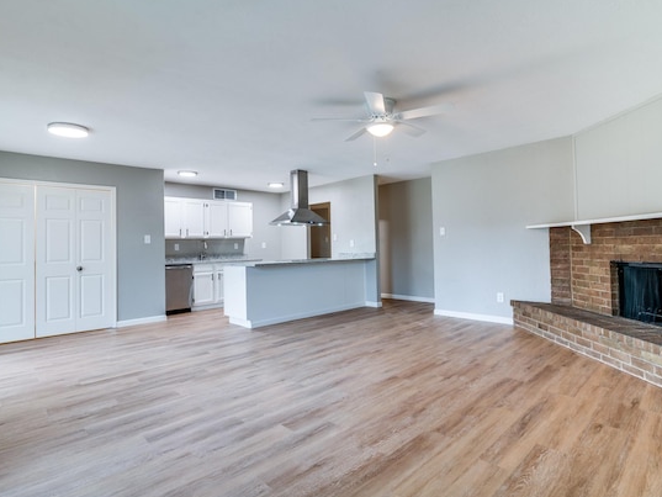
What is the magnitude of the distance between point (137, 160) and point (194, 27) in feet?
11.8

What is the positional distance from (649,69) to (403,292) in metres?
5.28

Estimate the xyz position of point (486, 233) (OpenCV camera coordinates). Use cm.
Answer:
(223, -21, 506)

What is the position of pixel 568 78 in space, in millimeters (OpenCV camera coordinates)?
(1883, -1349, 2802)

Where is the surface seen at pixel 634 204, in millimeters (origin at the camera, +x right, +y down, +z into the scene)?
(3053, -449, 3588)

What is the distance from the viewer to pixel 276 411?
2383 millimetres

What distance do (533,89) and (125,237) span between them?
5450 mm

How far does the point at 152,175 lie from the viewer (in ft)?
18.0

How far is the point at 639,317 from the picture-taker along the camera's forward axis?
12.1ft

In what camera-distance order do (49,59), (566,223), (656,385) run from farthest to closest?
(566,223), (656,385), (49,59)

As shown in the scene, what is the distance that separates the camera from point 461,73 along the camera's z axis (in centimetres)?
265

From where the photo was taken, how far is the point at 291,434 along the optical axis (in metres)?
2.08

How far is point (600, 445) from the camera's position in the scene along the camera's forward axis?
1.95 meters

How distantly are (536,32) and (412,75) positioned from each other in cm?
81

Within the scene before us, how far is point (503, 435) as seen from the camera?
2054 millimetres

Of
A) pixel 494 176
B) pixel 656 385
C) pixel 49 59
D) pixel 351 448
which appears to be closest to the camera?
pixel 351 448

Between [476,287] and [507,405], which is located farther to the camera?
[476,287]

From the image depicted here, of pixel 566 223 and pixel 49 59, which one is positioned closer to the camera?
pixel 49 59

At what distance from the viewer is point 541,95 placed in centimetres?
312

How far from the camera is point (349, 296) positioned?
623 centimetres

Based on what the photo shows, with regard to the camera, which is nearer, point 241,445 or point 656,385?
point 241,445

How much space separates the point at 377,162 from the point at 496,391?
12.4 ft

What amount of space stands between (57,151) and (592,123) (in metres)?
6.44
